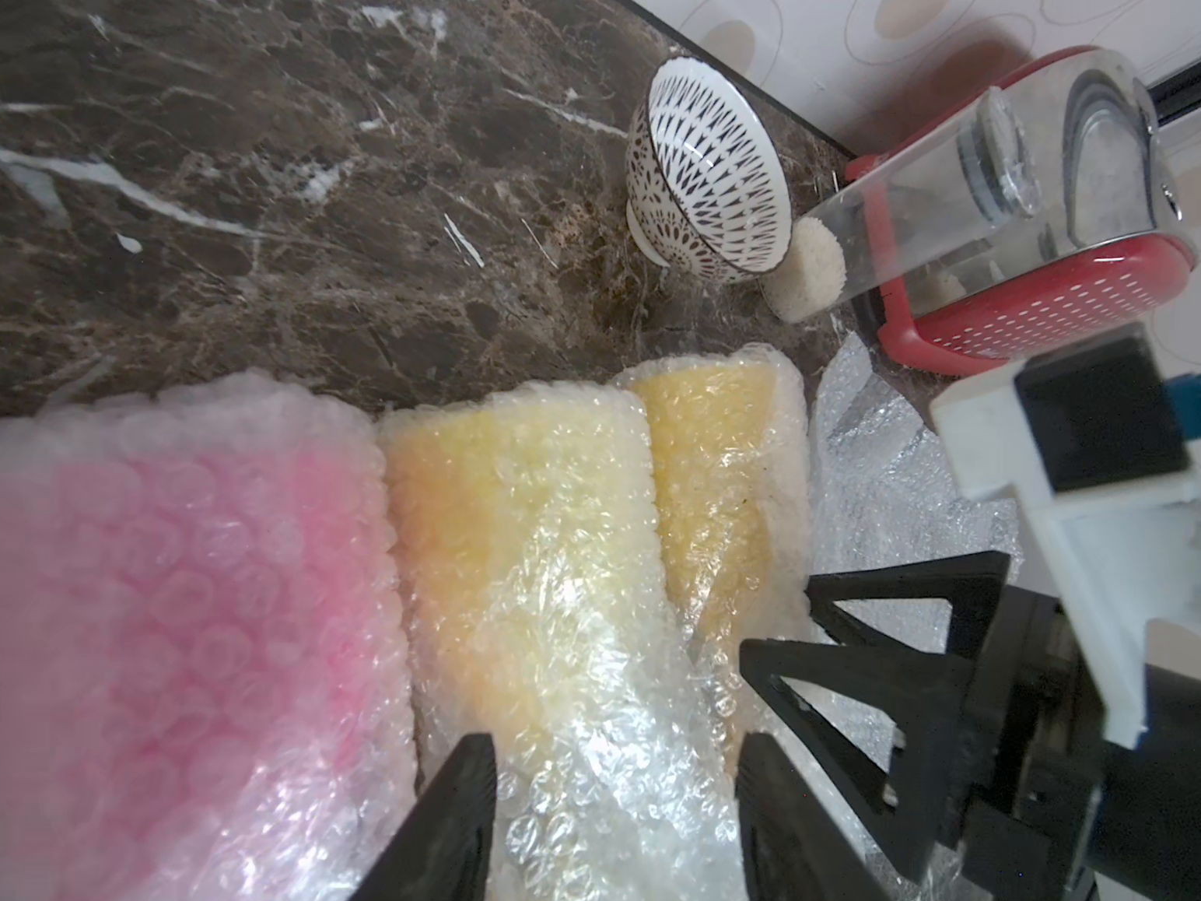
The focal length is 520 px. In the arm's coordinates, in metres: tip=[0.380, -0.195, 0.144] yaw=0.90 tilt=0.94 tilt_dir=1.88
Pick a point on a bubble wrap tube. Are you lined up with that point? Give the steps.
Bubble wrap tube: pixel (148, 717)
Where the gripper would land if it went straight down: (485, 718)
Offset right in the image ≈ -0.069 m
Offset up in the image ≈ 0.008 m
Image right, in the arm's axes = (cos(yaw), sin(yaw)) = (cos(0.90), sin(0.90)) = (0.622, 0.783)
Image up, in the arm's axes = (-sin(yaw), cos(yaw)) = (-0.783, 0.622)
Move = offset right × image right + offset up × image up = -0.069 × (0.622, 0.783) + 0.008 × (-0.783, 0.622) = (-0.049, -0.049) m
Goal = tip + move = (0.380, -0.195) + (-0.049, -0.049) = (0.331, -0.244) m
Distance to move = √((-0.049)² + (-0.049)²) = 0.069 m
Lined up (within 0.02 m)? 0.069 ≥ 0.02, so no
